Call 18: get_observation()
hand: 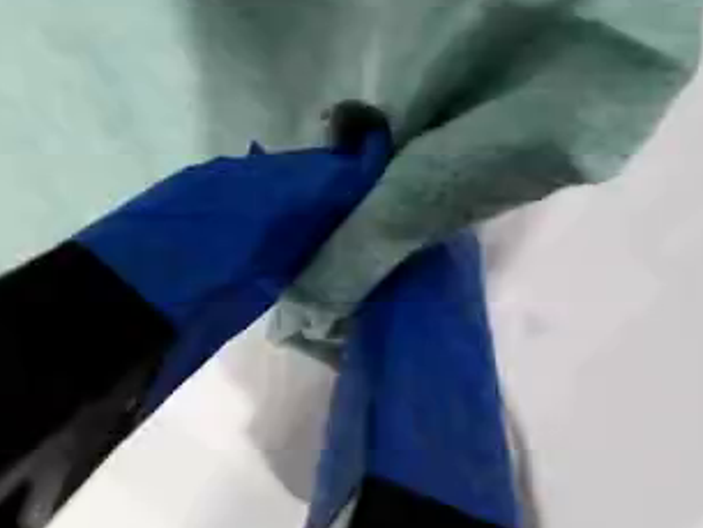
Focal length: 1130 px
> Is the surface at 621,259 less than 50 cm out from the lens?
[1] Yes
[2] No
1
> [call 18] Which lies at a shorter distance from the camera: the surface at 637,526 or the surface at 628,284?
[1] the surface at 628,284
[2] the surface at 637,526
1
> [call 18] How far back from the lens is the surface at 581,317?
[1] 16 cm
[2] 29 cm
2
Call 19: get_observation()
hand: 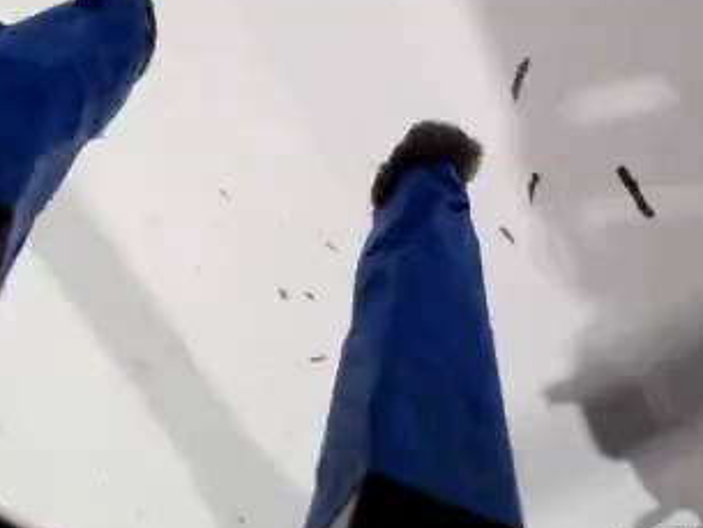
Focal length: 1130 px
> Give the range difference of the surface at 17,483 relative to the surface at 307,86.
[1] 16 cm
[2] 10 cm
1
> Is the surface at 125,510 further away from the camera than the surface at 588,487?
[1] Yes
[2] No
1
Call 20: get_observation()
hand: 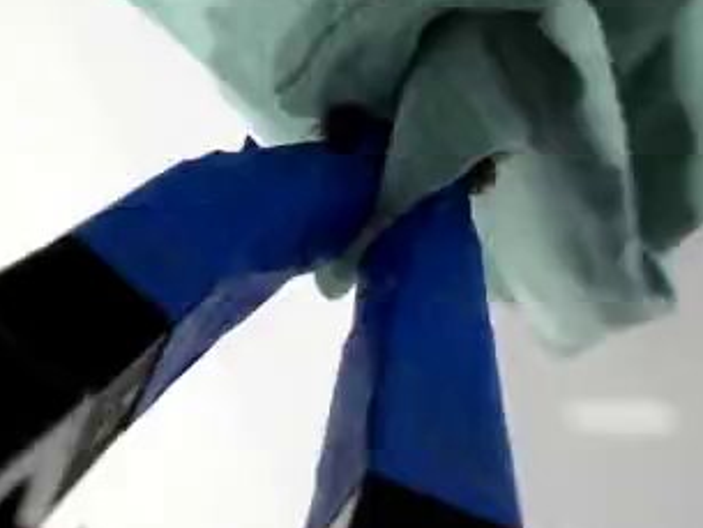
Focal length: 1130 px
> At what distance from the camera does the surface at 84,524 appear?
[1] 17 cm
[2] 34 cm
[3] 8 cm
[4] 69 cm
2
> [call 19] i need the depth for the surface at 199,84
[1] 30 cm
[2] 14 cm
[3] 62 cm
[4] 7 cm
1
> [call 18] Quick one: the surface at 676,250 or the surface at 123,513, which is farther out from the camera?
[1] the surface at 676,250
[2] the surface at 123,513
2
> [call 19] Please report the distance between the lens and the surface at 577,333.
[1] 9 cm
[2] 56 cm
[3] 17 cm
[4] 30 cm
4
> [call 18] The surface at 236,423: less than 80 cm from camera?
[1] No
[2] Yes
2
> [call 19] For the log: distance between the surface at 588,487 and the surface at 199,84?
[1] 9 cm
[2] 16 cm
2
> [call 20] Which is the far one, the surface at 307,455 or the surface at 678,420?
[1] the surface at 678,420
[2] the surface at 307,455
2
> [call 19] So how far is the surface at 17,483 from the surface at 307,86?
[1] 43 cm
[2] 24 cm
2
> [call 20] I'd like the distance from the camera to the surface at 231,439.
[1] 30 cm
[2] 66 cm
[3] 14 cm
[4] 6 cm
1
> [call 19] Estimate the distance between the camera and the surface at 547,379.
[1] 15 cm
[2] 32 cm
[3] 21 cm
2
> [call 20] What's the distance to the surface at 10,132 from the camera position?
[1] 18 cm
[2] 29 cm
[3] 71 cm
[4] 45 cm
2
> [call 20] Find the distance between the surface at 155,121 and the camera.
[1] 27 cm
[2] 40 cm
1
